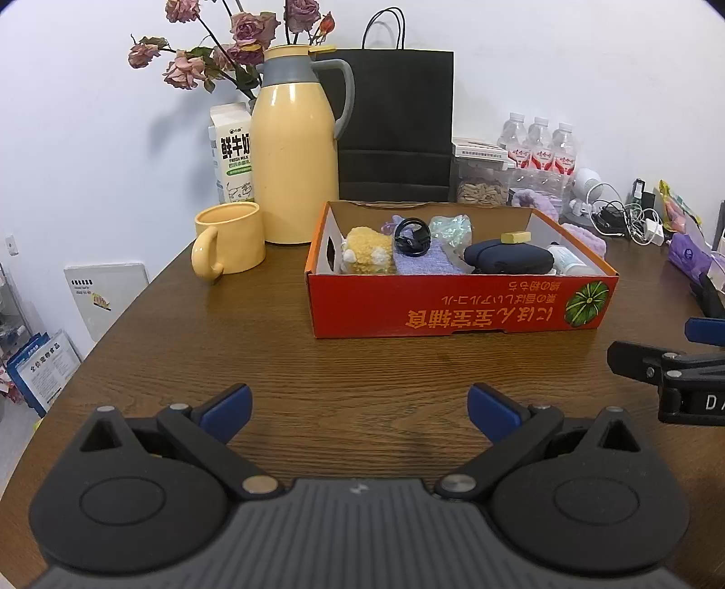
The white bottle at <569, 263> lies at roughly thirty-two centimetres from the camera.
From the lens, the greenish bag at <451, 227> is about forty-three centimetres away.
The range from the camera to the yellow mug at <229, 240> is forty-one centimetres.
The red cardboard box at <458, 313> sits thirty centimetres from the camera.
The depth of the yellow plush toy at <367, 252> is thirty-five centimetres.
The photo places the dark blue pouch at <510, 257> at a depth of thirty-one centimetres.
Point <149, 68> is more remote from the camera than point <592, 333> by twenty-four centimetres.
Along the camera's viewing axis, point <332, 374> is twenty-eight centimetres out.
